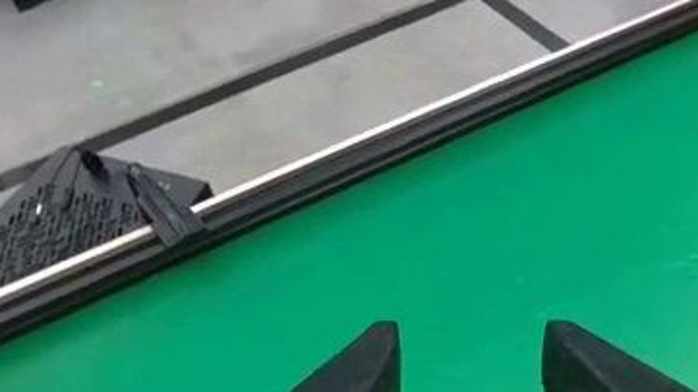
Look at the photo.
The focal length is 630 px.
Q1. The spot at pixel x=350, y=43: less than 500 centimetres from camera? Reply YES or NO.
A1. YES.

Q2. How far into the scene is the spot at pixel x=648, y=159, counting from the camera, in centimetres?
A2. 43.0 centimetres.

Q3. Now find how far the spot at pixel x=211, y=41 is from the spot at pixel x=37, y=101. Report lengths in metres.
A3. 0.622 metres.

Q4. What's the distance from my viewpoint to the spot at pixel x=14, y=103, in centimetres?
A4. 226.6 centimetres.

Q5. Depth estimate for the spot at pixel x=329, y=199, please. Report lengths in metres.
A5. 0.438 metres.

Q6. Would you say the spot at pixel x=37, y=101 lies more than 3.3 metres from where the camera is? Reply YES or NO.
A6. NO.

